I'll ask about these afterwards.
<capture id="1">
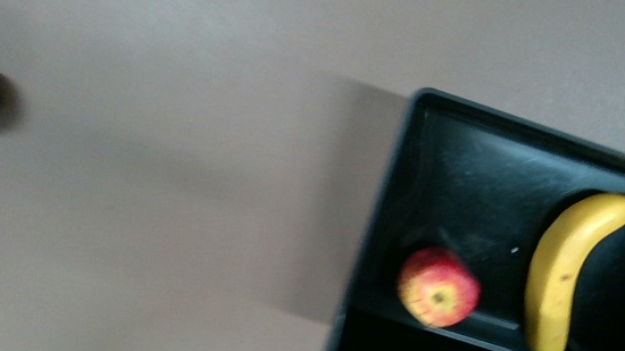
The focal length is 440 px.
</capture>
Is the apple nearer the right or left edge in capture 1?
Right
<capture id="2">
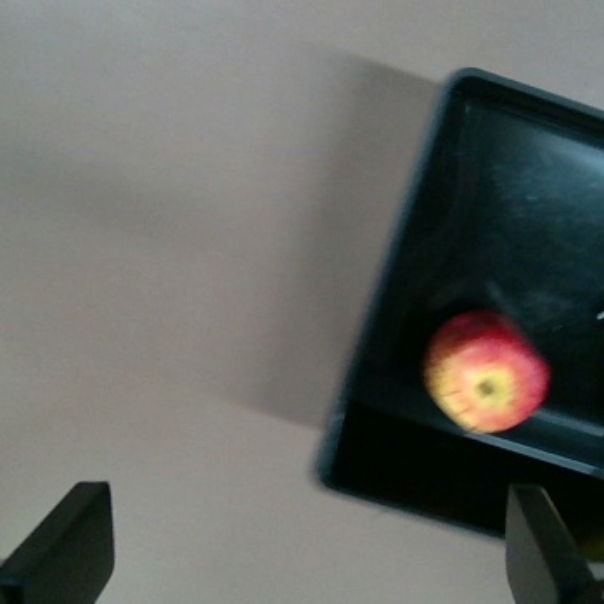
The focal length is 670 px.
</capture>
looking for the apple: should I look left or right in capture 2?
Right
